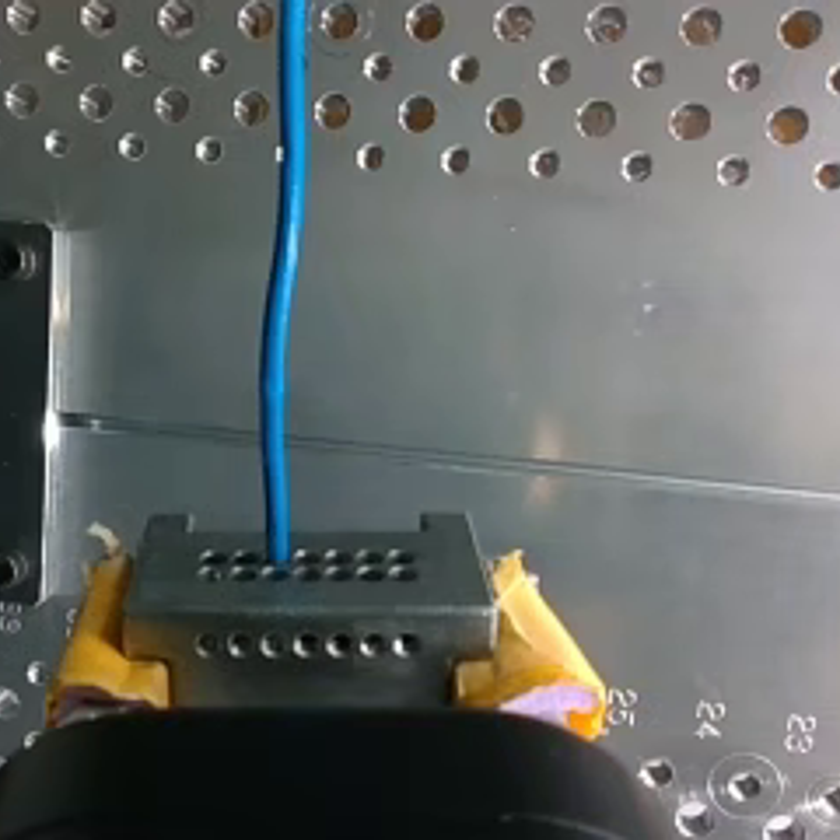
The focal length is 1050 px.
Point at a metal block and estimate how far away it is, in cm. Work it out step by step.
Location: (341, 628)
Edge pixels: (127, 610), (491, 610)
Apparent size = 491 - 127 = 364 px
True size ≈ 4.0 cm
Depth = focal length × true size / apparent size = 1050 × 4.0 / 364 = 11.5 cm
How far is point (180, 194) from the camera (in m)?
0.26
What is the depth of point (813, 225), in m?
0.23
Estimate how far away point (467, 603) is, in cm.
11.6
